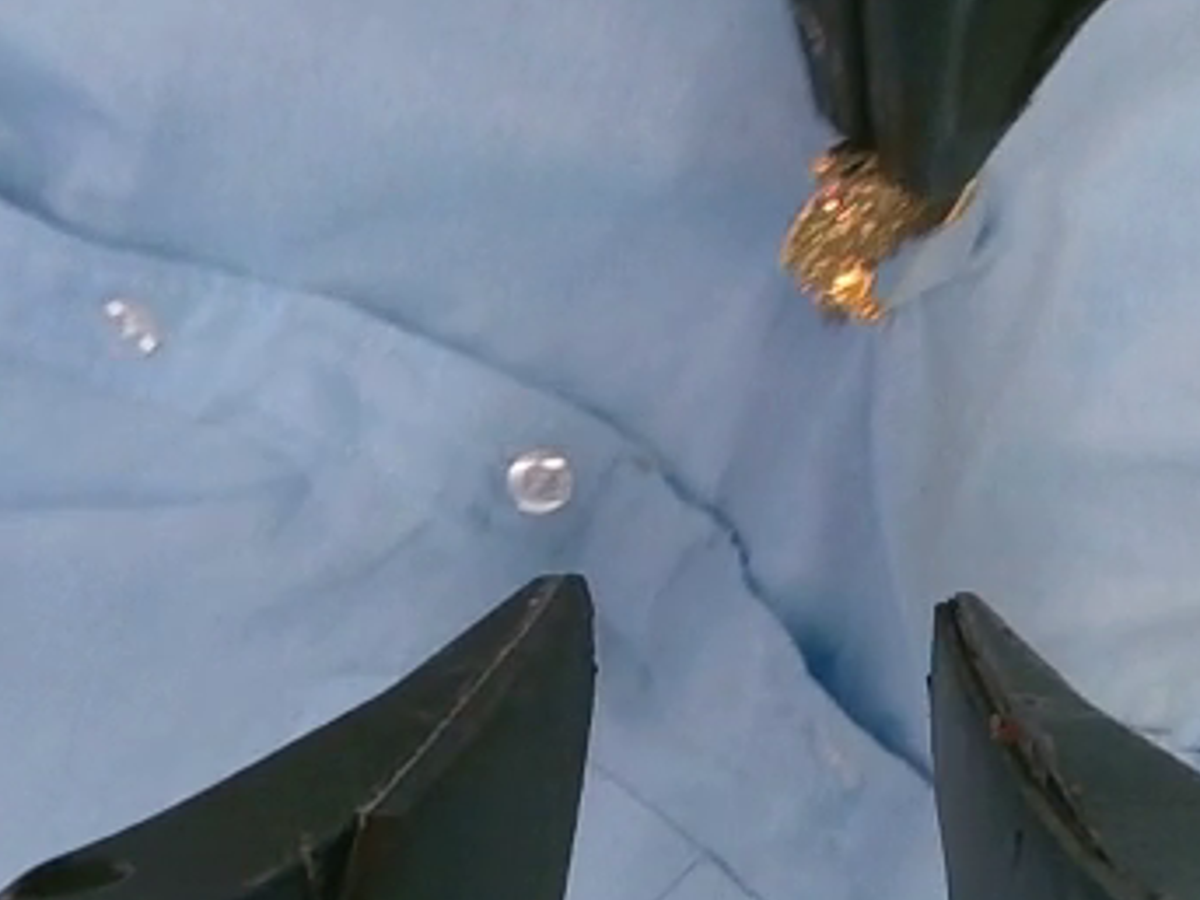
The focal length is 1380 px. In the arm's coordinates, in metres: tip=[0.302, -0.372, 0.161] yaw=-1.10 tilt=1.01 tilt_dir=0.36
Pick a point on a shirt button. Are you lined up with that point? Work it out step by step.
Shirt button: at (540, 478)
Going straight down, the gripper lands at: (667, 620)
Offset right in the image ≈ -0.025 m
Offset up in the image ≈ 0.027 m
Image right, in the arm's axes = (cos(yaw), sin(yaw)) = (cos(-1.10), sin(-1.10)) = (0.454, -0.891)
Image up, in the arm's axes = (-sin(yaw), cos(yaw)) = (0.891, 0.454)
Move = offset right * image right + offset up * image up = -0.025 * (0.454, -0.891) + 0.027 * (0.891, 0.454) = (0.013, 0.035) m
New position = tip + move = (0.302, -0.372) + (0.013, 0.035) = (0.315, -0.337) m
Length of the move = sqrt(0.013^2 + 0.035^2) = 0.037 m
Lined up (within 0.02 m)? 0.037 >= 0.02, so no
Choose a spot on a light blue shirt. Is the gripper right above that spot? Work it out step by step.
Light blue shirt: at (253, 120)
Going straight down, the gripper lands at: (667, 620)
Offset right in the image ≈ -0.079 m
Offset up in the image ≈ 0.091 m
Image right, in the arm's axes = (cos(yaw), sin(yaw)) = (cos(-1.10), sin(-1.10)) = (0.454, -0.891)
Image up, in the arm's axes = (-sin(yaw), cos(yaw)) = (0.891, 0.454)
Move = offset right * image right + offset up * image up = -0.079 * (0.454, -0.891) + 0.091 * (0.891, 0.454) = (0.045, 0.112) m
New position = tip + move = (0.302, -0.372) + (0.045, 0.112) = (0.347, -0.260) m
Length of the move = sqrt(0.045^2 + 0.112^2) = 0.121 m
Lined up (within 0.02 m)? 0.121 >= 0.02, so no
